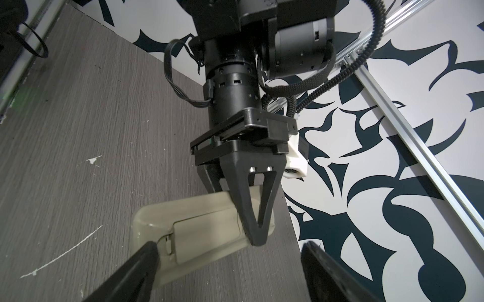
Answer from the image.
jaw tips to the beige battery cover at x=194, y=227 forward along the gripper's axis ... 2 cm
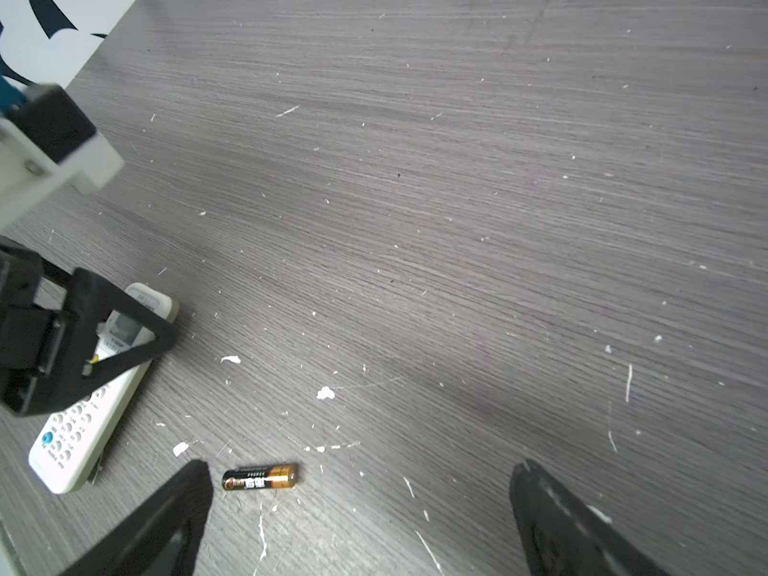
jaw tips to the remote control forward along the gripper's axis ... 9 cm
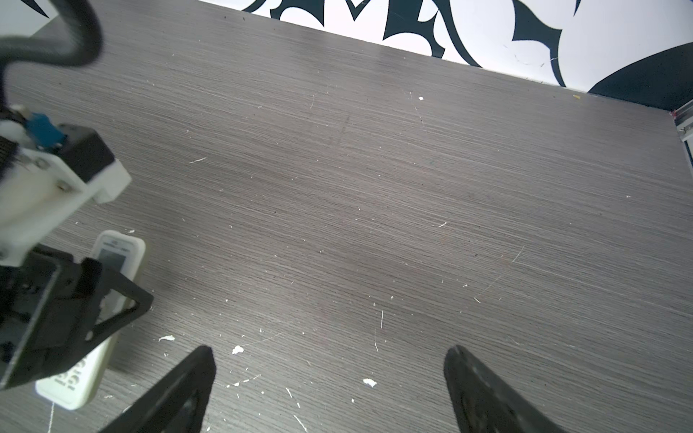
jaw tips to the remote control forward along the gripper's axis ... 5 cm
